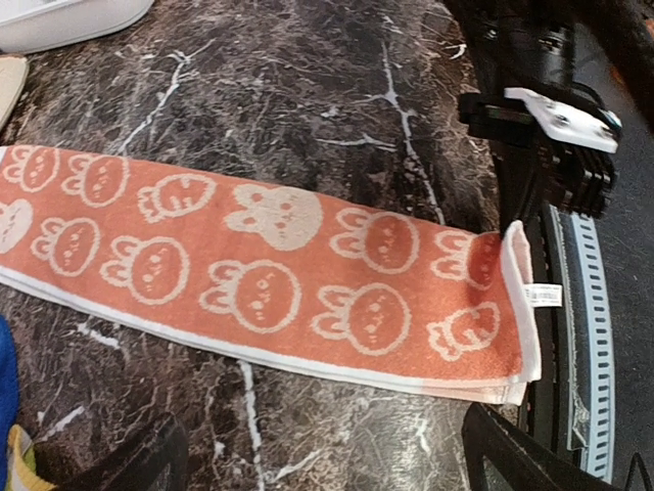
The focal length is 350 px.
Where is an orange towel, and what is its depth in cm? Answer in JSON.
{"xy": [287, 278], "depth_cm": 23.6}
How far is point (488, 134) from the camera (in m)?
0.191
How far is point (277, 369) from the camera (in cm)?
21.9
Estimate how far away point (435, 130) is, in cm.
31.6
